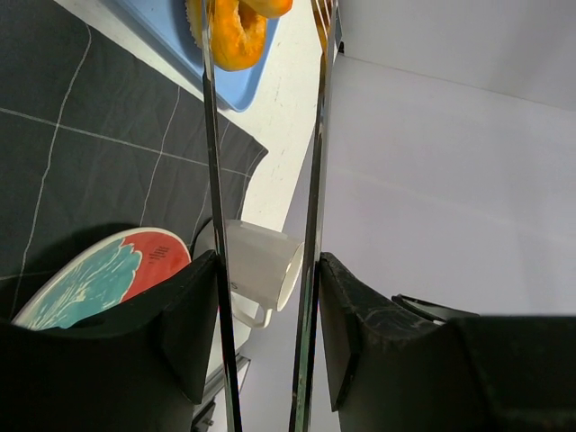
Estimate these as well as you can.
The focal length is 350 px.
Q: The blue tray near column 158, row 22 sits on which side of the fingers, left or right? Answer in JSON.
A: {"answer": "left"}
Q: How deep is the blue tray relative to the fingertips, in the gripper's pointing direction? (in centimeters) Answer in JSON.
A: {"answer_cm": 16.8}
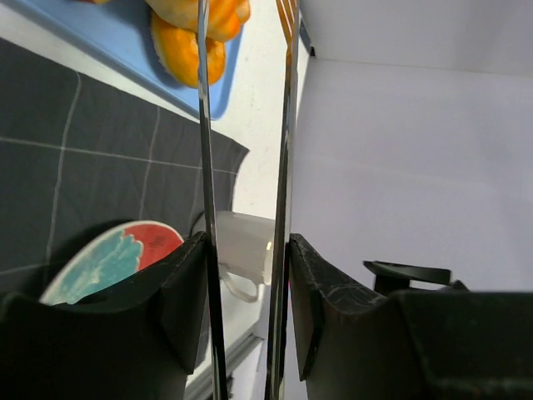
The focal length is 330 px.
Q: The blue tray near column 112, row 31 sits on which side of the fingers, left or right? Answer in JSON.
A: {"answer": "left"}
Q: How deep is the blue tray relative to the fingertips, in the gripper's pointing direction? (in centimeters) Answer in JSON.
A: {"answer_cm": 18.2}
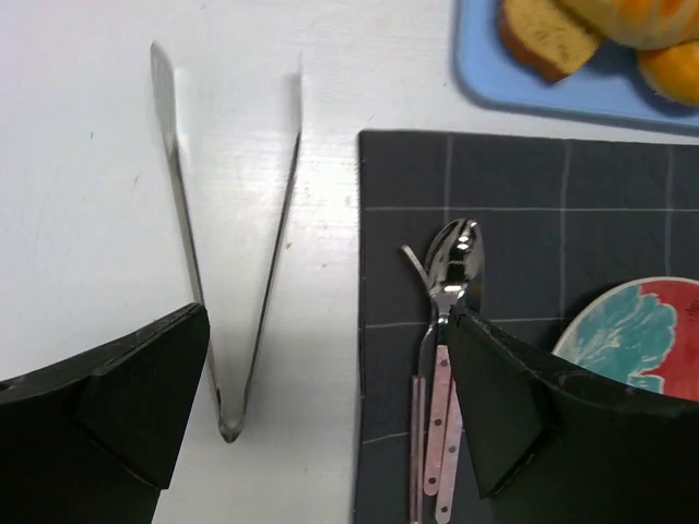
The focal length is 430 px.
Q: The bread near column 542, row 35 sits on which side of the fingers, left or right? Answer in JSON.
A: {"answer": "right"}
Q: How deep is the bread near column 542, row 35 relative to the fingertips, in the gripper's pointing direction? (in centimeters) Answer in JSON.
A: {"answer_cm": 24.9}
